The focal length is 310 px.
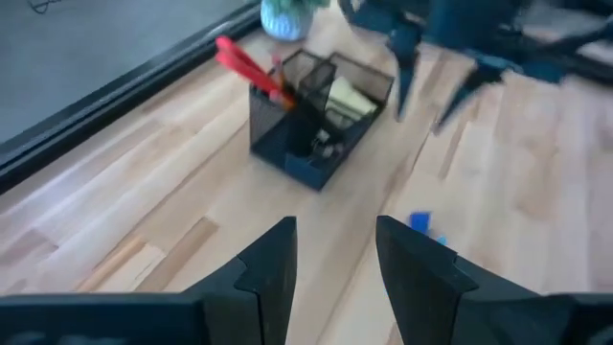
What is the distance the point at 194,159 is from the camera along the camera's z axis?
0.369 m

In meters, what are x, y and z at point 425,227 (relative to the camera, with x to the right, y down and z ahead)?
(0.124, 0.055, 0.328)

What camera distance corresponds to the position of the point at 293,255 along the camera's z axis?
9.2 centimetres

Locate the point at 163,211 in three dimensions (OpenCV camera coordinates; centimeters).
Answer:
(-15.5, 3.8, 32.8)

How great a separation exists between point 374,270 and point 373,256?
0.015 m

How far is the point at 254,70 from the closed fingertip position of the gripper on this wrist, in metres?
0.199

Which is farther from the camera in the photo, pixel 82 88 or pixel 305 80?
pixel 82 88

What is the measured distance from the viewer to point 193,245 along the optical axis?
1.011 feet

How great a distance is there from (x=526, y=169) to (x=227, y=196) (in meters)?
0.364

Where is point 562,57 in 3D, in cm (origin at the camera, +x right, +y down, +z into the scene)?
(18.9, -8.8, 22.8)

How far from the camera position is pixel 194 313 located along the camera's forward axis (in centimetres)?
3.5

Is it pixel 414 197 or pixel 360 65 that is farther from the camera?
pixel 360 65

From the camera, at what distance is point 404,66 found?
0.956ft

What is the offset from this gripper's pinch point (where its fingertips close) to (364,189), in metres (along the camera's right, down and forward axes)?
(0.053, -0.003, 0.247)

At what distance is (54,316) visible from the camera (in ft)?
0.116

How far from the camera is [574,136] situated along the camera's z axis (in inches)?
16.46

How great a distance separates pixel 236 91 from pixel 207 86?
43 millimetres

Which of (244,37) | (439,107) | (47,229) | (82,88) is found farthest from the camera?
(82,88)

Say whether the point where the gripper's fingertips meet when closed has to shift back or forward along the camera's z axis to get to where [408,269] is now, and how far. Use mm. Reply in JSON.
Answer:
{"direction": "back", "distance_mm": 31}

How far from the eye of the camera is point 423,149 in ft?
1.294

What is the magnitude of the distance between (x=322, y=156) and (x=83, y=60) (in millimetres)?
2079

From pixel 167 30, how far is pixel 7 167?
2.053 m

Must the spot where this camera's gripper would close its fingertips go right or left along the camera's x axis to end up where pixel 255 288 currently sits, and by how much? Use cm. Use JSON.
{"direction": "left", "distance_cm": 2.0}

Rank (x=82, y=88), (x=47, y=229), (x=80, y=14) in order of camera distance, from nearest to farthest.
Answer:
(x=47, y=229) < (x=82, y=88) < (x=80, y=14)

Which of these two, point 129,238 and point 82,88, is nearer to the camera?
point 129,238

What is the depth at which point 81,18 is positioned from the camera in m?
2.036

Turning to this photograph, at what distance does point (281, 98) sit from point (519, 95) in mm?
383
